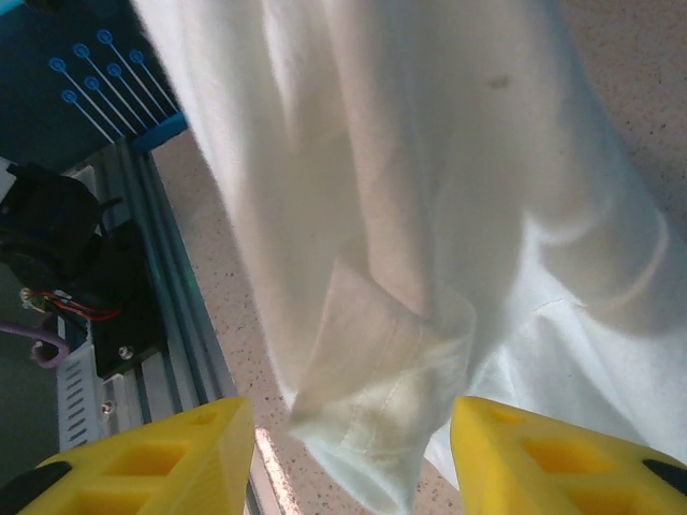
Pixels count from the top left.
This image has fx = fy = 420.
Roughly how far is the spot at 207,280 from the spot at 648,44 in the actual scene?
Options: 50.6 cm | 25.9 cm

50.6 cm

Range to the spot at 115,258?
Options: 65.9 cm | 41.2 cm

41.2 cm

Of the two, the spot at 13,352 and the spot at 173,171, which is closest to the camera?
Options: the spot at 13,352 | the spot at 173,171

the spot at 13,352

Say whether the spot at 648,44 is located less than 19 cm from the camera that shot this.
Options: No | Yes

No

I need the actual distance from the spot at 224,264 to the spot at 173,171, not the on-screen one.
Options: 10.8 cm | 20.5 cm

20.5 cm

What is the distance between the camera and the spot at 207,280?
Options: 28.5 cm | 42.4 cm | 63.2 cm

42.4 cm

